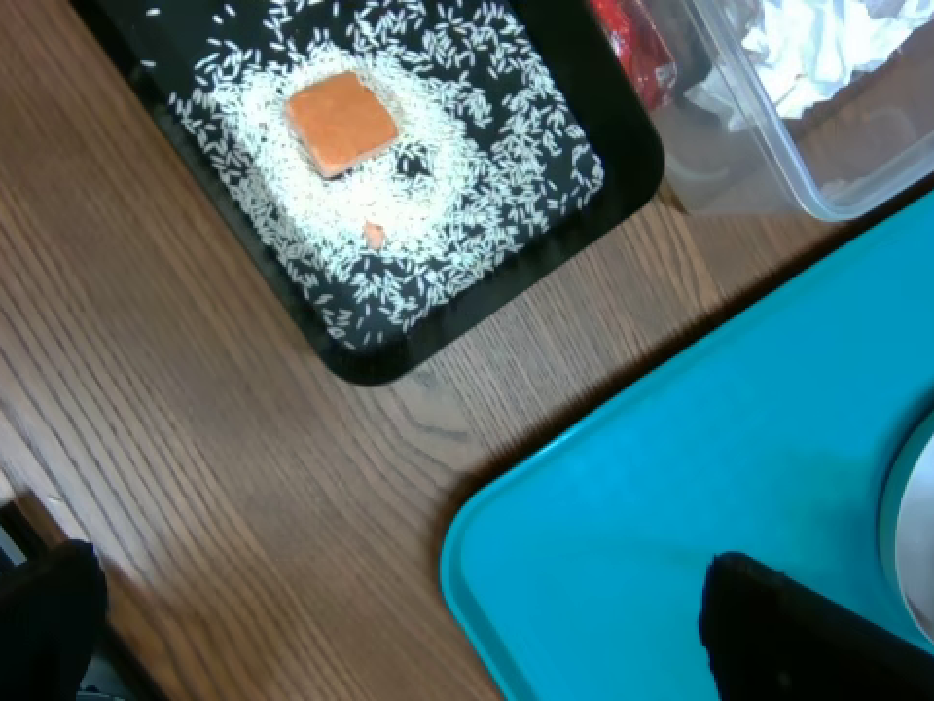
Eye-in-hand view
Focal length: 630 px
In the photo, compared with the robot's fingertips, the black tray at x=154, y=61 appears higher.
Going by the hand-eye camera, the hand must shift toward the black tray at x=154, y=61 up.
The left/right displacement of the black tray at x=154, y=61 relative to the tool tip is 4.5 inches to the left.
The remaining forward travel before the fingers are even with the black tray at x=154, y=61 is 9.6 inches.
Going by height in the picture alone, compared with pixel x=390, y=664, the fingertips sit higher.
